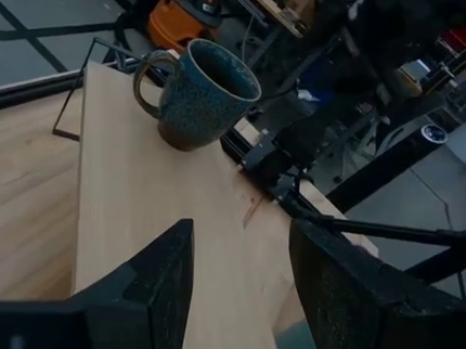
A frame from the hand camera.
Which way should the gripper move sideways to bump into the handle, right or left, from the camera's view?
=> Left.
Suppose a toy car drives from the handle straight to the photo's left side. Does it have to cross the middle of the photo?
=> No.
